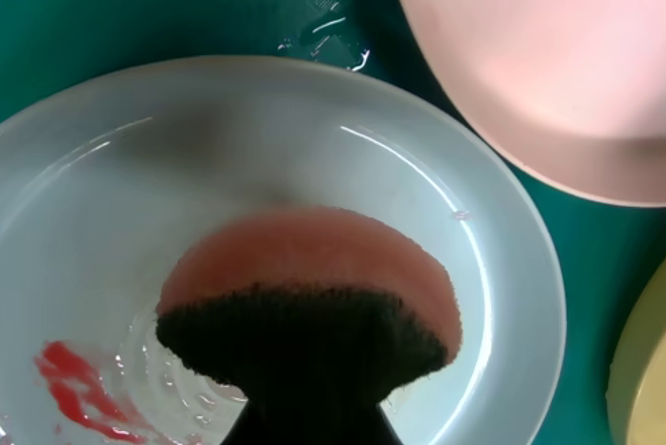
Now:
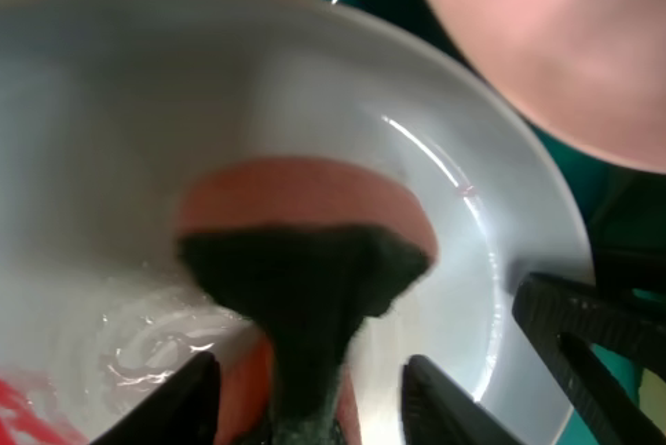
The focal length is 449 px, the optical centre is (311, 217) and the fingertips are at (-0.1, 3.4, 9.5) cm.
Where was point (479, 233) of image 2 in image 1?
[473, 257]
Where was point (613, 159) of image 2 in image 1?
[576, 192]
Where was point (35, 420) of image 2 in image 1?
[102, 395]
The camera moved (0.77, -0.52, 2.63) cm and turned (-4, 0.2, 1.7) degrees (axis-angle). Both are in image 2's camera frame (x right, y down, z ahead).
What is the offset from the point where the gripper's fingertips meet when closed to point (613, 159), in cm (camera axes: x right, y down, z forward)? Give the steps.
In image 1: (576, 192)
Lens distortion: small
With the camera's turn undone = (576, 192) rotated by (4, -0.2, -1.7) degrees = (574, 153)
Shift in x = 574 - 613 = -39 px
Pixels from centre = 574 - 311 = 263 px
Depth = (focal length * move right - pixels from centre * move ahead) / shift = (449 * 0.77 - 263 * 2.63) / (-39) = (345.73 - 691.69) / (-39) = -345.96 / (-39) = 8.9 cm
Right of the camera = (x - centre x) * depth / focal length = (613 - 311) * 8.9 / 449 = 6.0 cm
Down from the camera = (y - centre y) * depth / focal length = (159 - 217) * 8.9 / 449 = -1.1 cm
Offset = (right, down, depth) - fingertips = (6.0, -1.1, 8.9) - (-0.1, 3.4, 9.5) = (6.1, -4.5, -0.6) cm
If I closed now, would that point be between the fingertips? no
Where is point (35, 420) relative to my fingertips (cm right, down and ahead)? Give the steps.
In image 1: (102, 395)
Lens distortion: small
With the camera's turn undone = (102, 395) rotated by (4, -0.2, -1.7) degrees = (110, 366)
Shift in x = 110 - 35 = 75 px
Pixels from centre = 110 - 311 = -201 px
Depth = (focal length * move right - pixels from centre * move ahead) / shift = (449 * 0.77 - (-201) * 2.63) / 75 = (345.73 - (-528.63)) / 75 = 874.36 / 75 = 11.7 cm
Right of the camera ~ -7.3 cm
Down from the camera ~ 5.4 cm
Offset = (right, down, depth) - fingertips = (-7.3, 5.4, 11.7) - (-0.1, 3.4, 9.5) = (-7.2, 2.0, 2.2) cm
If I closed now, would that point be between the fingertips? no
